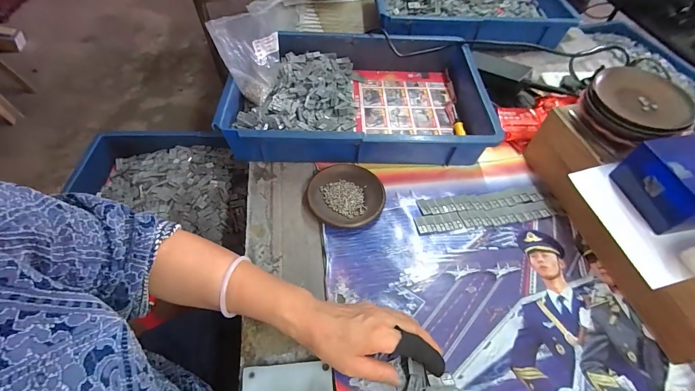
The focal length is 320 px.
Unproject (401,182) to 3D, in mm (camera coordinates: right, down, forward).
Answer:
(86, -22, 520)

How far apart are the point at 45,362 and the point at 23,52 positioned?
273.0 centimetres

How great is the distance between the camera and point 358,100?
0.63m

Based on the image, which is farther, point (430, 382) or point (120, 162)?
point (120, 162)

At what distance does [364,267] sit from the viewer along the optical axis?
43.3 cm

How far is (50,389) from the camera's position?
0.658 feet

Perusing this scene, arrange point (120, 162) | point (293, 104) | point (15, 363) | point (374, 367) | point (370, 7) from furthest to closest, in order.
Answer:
point (370, 7) → point (120, 162) → point (293, 104) → point (374, 367) → point (15, 363)

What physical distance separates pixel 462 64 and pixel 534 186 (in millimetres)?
297

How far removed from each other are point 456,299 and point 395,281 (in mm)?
80

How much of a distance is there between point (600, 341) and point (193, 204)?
25.94 inches

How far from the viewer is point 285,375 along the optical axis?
1.146ft

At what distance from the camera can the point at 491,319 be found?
400mm

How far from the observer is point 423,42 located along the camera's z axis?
25.71 inches

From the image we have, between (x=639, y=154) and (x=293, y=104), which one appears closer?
(x=639, y=154)

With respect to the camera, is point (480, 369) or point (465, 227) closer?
point (480, 369)

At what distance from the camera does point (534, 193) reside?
0.51m

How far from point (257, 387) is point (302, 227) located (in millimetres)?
200

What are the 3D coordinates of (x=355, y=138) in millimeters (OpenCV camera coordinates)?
(11, -83, 472)

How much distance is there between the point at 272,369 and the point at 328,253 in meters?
0.15

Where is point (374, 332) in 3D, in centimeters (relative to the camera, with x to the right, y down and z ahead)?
(2.7, 13.4, 31.6)

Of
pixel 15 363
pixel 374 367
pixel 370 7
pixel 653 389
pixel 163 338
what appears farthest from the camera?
pixel 370 7

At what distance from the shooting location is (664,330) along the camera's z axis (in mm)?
379

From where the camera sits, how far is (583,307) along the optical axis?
0.41 m
